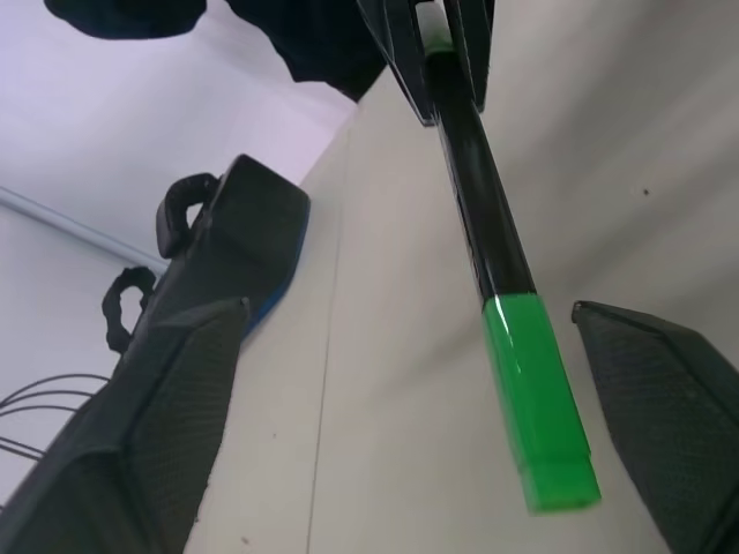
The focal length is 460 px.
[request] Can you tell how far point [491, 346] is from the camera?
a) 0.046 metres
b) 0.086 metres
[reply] b
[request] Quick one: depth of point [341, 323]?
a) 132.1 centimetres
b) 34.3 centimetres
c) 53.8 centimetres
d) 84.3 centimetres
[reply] b
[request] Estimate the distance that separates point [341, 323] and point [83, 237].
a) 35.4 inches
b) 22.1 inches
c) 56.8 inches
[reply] a
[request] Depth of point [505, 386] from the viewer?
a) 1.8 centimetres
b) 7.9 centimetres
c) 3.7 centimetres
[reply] b
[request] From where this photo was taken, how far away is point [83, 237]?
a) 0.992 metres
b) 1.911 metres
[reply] a
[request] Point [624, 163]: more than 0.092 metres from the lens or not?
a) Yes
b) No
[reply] a
